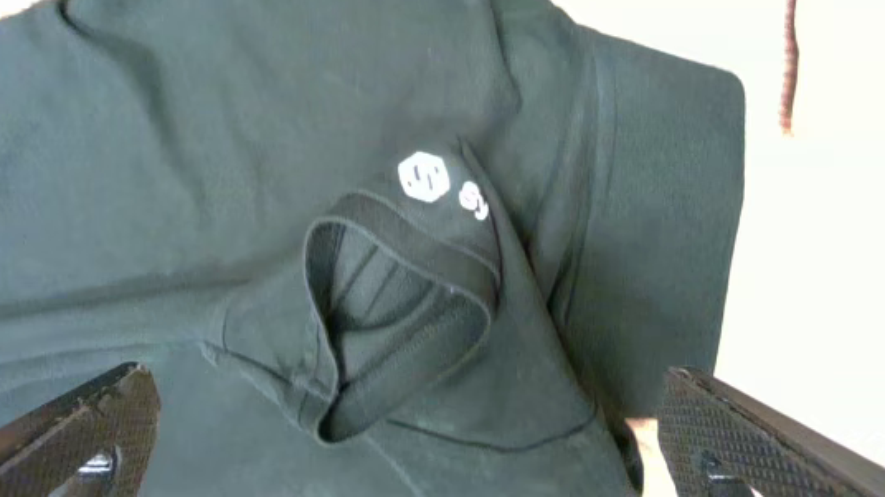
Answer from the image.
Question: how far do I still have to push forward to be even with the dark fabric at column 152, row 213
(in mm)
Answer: About 189 mm

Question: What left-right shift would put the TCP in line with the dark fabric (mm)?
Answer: Left: 140 mm

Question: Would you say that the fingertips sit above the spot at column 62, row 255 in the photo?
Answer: No

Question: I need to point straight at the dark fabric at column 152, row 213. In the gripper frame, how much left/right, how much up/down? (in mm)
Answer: Left: 140 mm, then down: 58 mm

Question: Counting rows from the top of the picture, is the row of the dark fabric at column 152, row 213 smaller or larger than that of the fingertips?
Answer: Smaller

